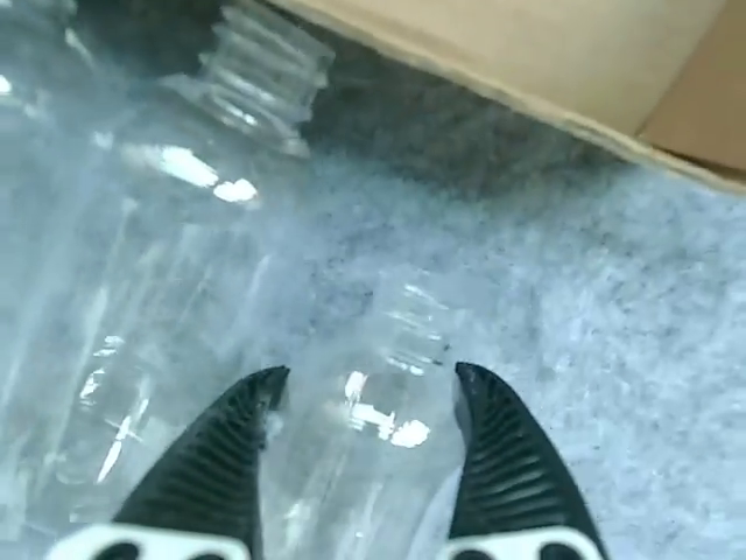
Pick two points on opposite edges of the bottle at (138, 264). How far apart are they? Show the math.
Real span ≈ 4.4 cm
Endpoints: (67, 242), (255, 300)
Span in the image = √((255 - 67)² + (300 - 242)²) = 197 px
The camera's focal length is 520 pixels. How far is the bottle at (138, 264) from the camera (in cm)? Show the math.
Distance from the camera = focal length × real span / span in the image = 520 × 4.4 / 197 = 11.6 cm
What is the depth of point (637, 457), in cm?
13.8
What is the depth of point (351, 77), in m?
0.107
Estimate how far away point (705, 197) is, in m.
0.114
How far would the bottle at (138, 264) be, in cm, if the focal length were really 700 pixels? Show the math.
Distance from the camera = focal length × real span / span in the image = 700 × 4.4 / 197 = 15.6 cm
